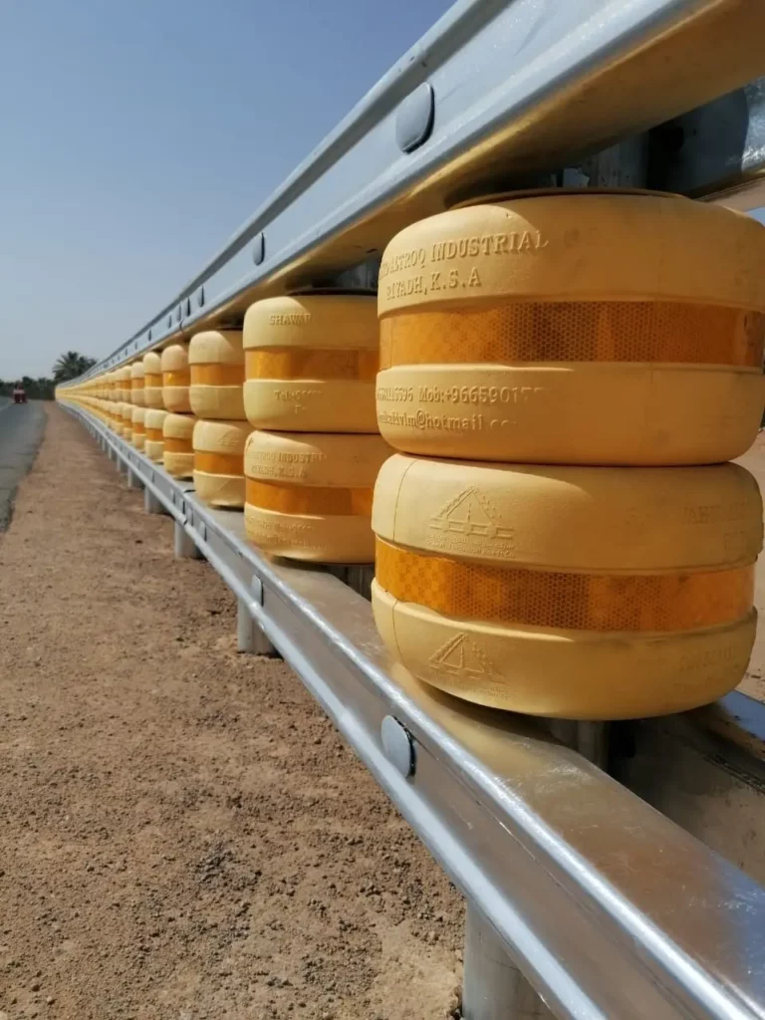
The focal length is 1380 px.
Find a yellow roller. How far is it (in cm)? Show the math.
Location: (312, 495)
Opposite edges: (245, 463), (369, 520)
Apparent span = sqrt((369 - 245)^2 + (520 - 463)^2) = 136 px
Actual span ≈ 22.5 cm
Depth = focal length * actual span / apparent span = 1380 * 22.5 / 136 = 228.3 cm
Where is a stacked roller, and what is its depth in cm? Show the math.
Location: (311, 425)
Opposite edges: (311, 295), (313, 560)
Apparent span = sqrt((313 - 311)^2 + (560 - 295)^2) = 265 px
Actual span ≈ 43.9 cm
Depth = focal length * actual span / apparent span = 1380 * 43.9 / 265 = 228.6 cm
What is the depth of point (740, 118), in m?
1.572
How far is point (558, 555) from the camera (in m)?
1.532
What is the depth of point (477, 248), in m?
1.549
